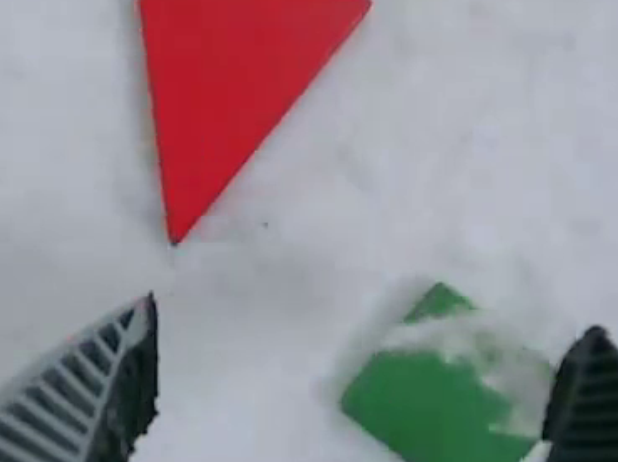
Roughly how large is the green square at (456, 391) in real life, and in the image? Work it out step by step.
True size: about 3.4 cm
Opposite edges: (403, 459), (503, 331)
Size in pixels = sqrt((503 - 403)^2 + (459 - 331)^2) = 162 px
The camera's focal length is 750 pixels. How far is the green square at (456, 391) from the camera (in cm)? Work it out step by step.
Depth = focal length * true size / size in pixels = 750 * 3.4 / 162 = 15.7 cm
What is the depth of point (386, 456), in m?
0.17
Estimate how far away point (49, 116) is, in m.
0.17
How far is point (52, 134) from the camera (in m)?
0.17
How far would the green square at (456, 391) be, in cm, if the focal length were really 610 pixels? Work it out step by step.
Depth = focal length * true size / size in pixels = 610 * 3.4 / 162 = 12.8 cm
